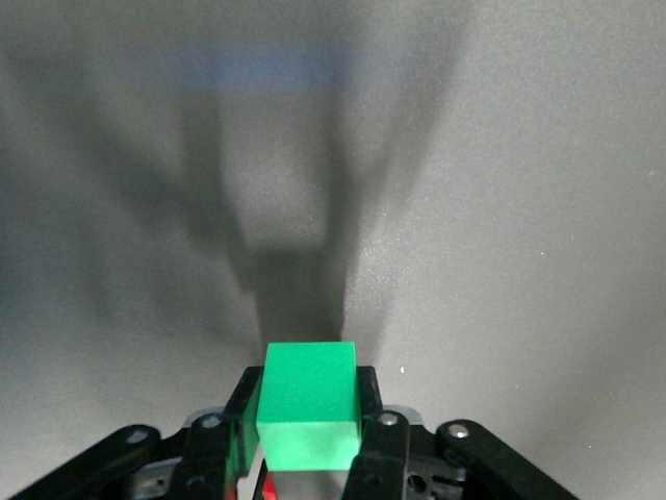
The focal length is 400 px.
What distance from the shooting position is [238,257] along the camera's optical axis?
0.578ft

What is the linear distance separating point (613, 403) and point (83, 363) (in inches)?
12.17

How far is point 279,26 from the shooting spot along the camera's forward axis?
12.6 centimetres

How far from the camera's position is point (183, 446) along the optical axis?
4.45 inches

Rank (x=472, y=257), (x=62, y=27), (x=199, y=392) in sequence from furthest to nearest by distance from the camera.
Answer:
1. (x=199, y=392)
2. (x=472, y=257)
3. (x=62, y=27)

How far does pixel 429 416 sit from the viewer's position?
249mm

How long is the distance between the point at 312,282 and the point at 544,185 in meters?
0.106

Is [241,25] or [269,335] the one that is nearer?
[241,25]

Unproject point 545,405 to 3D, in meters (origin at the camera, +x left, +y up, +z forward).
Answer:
(-0.129, -0.093, 0.246)

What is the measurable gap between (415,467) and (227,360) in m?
0.134

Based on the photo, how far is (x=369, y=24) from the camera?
12.6cm

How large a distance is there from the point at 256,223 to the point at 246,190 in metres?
0.015

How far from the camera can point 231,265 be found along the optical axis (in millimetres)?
178

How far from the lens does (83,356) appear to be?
20.9cm

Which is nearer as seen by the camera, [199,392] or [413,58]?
[413,58]

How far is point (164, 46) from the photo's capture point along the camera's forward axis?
128 mm

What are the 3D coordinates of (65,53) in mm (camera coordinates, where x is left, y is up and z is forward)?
(87, 64, 128)

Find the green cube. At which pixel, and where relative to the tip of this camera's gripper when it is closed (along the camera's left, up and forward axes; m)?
(309, 402), offset (-0.001, 0.013, -0.029)
